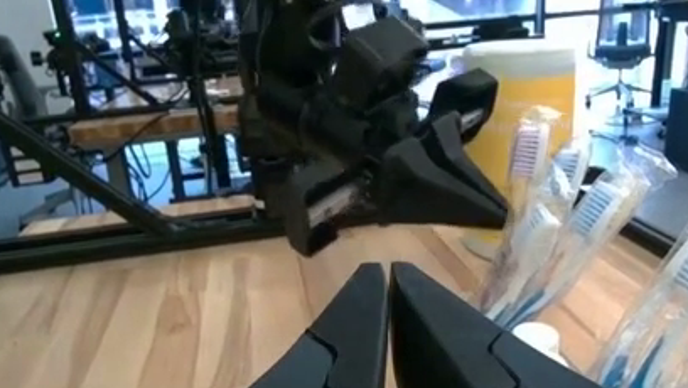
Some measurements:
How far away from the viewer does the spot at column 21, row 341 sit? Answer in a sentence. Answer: I'd say 47.8 centimeters.
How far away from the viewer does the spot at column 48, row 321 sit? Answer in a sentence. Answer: I'd say 50.6 centimeters.
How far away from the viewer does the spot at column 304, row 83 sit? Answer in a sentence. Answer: I'd say 36.8 centimeters.
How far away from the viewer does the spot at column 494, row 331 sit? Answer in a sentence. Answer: I'd say 7.5 centimeters.
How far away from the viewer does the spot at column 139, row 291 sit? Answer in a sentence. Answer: I'd say 55.0 centimeters.
